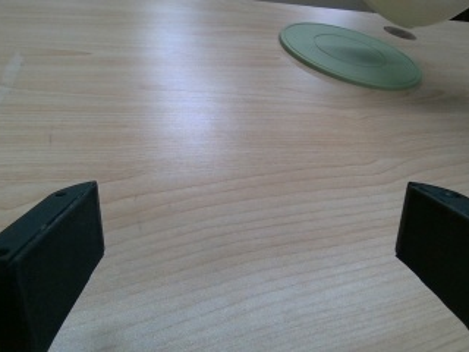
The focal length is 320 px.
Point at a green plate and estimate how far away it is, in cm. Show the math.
Pixel: (349, 56)
Edge pixels: (281, 33), (421, 80)
Span in pixels = sqrt((421 - 281)^2 + (80 - 33)^2) = 148 px
Physical span: about 15.7 cm
Distance = focal length * physical span / span in pixels = 320 * 15.7 / 148 = 33.9 cm
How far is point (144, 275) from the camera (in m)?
0.133
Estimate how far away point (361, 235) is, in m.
0.168
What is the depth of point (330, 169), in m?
0.204
